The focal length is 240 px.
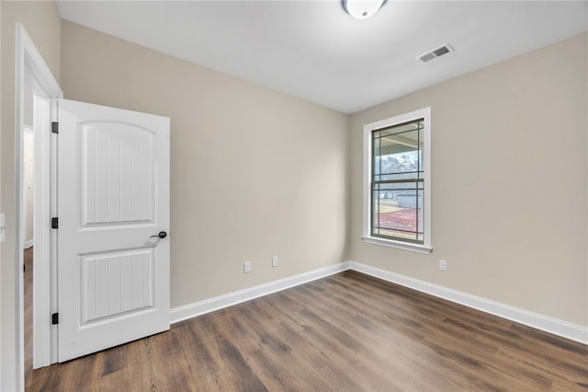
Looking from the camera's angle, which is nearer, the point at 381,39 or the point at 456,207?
the point at 381,39

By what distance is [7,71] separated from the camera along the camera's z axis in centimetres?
113

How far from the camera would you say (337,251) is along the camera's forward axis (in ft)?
13.1

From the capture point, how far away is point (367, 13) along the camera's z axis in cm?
180

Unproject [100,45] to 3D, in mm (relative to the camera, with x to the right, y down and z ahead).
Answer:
(-1661, -1290, 2082)

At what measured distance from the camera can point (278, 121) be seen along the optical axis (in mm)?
3252

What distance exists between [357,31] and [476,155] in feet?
6.23

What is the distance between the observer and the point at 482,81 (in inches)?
105

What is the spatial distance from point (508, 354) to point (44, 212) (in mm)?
3689

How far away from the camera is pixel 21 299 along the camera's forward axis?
4.17 ft

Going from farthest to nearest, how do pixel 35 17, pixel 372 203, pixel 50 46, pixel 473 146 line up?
pixel 372 203
pixel 473 146
pixel 50 46
pixel 35 17

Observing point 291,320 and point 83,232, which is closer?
point 83,232

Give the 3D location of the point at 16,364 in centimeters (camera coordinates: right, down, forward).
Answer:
(-140, 85, 123)

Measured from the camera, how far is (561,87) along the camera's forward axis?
221cm

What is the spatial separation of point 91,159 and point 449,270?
381 cm

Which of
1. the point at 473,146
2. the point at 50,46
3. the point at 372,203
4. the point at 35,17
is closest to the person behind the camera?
the point at 35,17

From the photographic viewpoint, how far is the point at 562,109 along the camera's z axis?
7.23 ft

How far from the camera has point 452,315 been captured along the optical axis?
255 cm

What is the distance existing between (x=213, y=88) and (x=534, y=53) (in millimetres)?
3223

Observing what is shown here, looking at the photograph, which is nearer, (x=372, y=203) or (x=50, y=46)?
(x=50, y=46)

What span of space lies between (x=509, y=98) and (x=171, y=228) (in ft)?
12.1

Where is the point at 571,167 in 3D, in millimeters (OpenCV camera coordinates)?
(2478, -258, 2162)

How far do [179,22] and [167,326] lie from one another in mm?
2637
